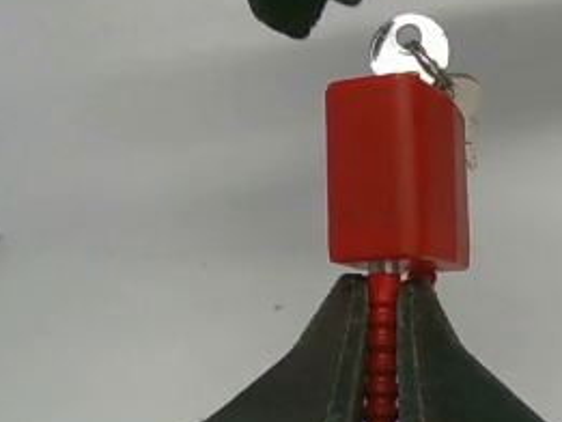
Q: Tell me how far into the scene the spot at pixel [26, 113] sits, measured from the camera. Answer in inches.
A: Estimated at 21.6in.
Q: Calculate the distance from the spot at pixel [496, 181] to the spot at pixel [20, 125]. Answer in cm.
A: 30.9cm
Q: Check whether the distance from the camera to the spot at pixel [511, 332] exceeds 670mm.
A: No
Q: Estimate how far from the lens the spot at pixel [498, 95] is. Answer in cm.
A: Roughly 40.2cm from the viewpoint.
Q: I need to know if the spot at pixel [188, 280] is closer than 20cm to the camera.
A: No
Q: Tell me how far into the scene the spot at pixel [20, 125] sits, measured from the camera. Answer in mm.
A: 542mm, roughly.
